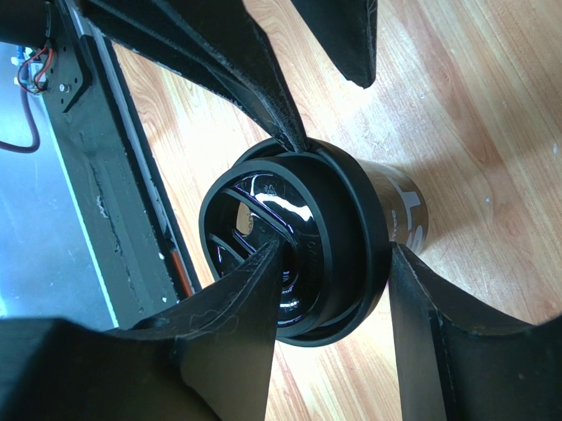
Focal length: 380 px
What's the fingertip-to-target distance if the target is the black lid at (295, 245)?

Approx. 1.8 cm

